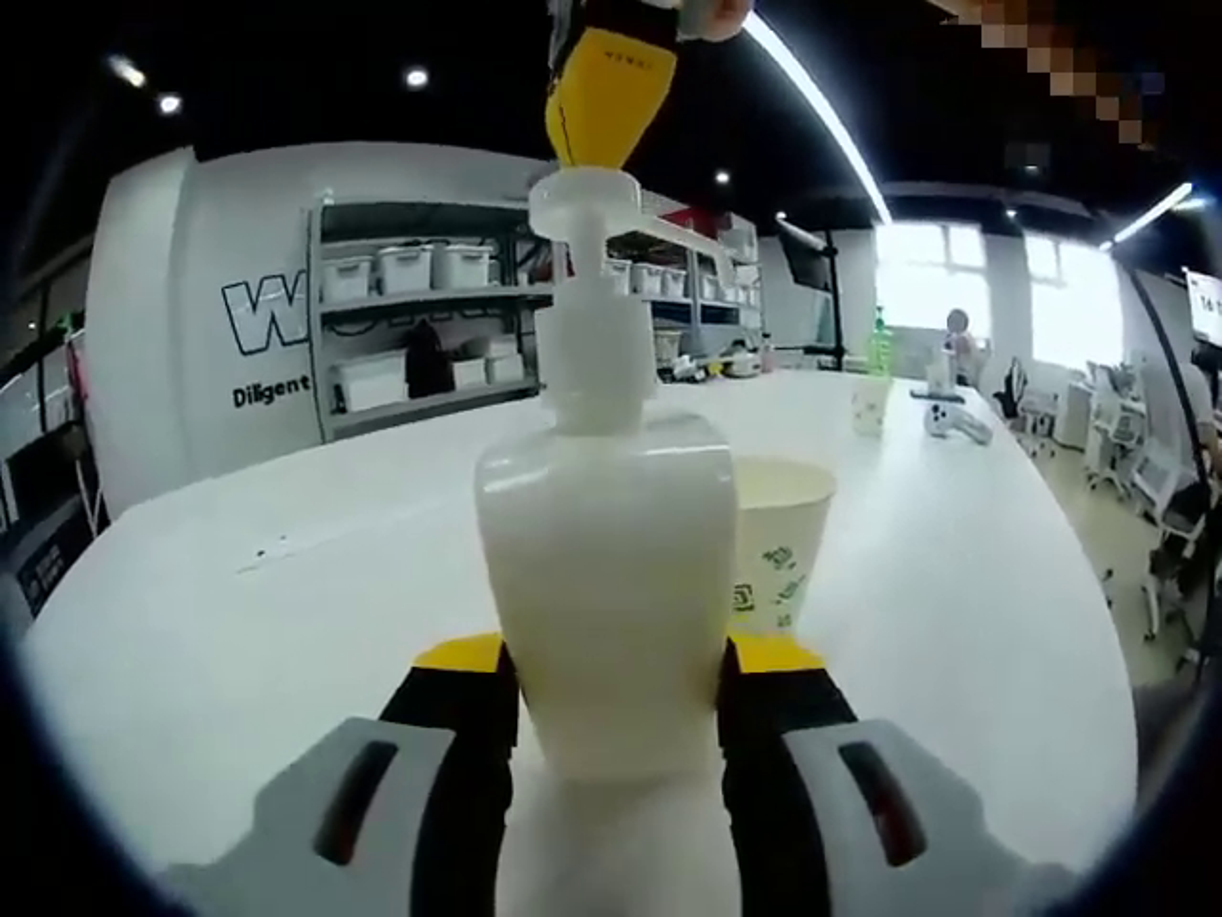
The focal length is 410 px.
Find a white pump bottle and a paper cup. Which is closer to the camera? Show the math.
White pump bottle: at (604, 507), depth ≈ 8.3 cm
Paper cup: at (770, 591), depth ≈ 15.7 cm
Comparison: 8.3 < 15.7
Closer: white pump bottle
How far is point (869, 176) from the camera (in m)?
2.612
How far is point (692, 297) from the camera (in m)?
3.610
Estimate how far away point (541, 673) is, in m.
0.094
